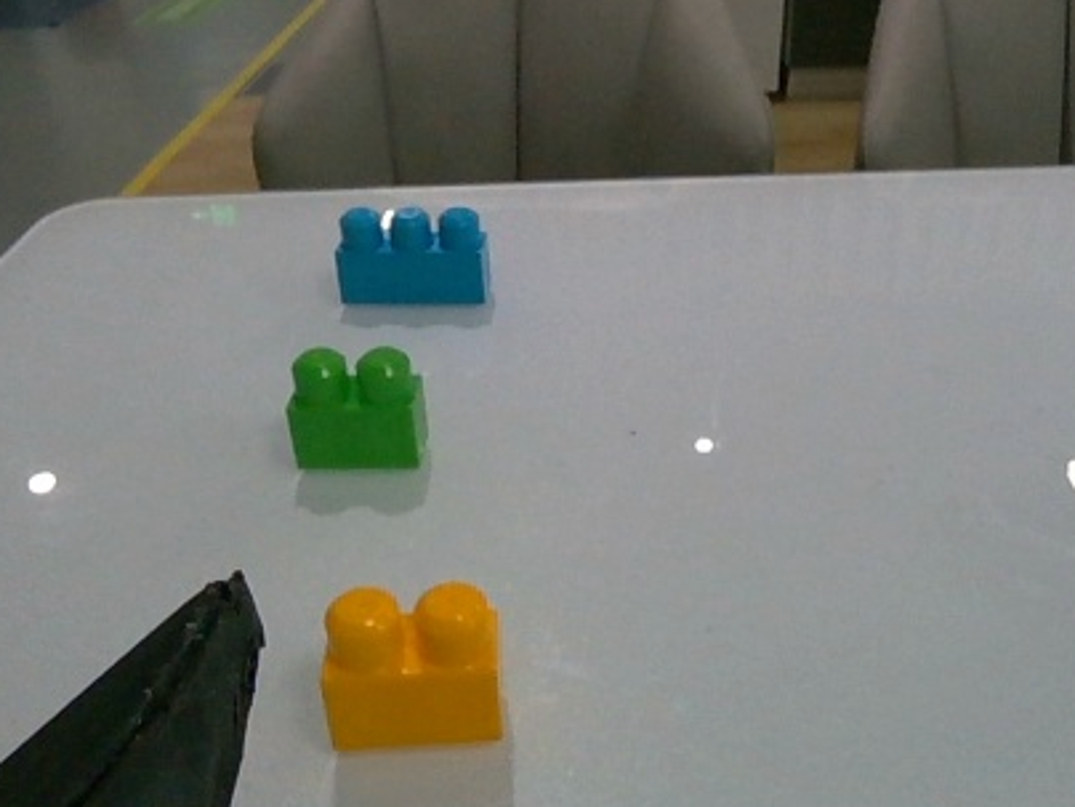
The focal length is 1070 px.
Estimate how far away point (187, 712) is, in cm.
8.4
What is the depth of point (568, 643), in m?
0.440
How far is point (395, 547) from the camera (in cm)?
49.7
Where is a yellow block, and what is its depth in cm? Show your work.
Location: (413, 667)
Edges: (324, 671), (499, 661)
Apparent span = sqrt((499 - 324)^2 + (671 - 661)^2) = 175 px
Physical span ≈ 6.2 cm
Depth = focal length * physical span / apparent span = 1070 * 6.2 / 175 = 37.9 cm
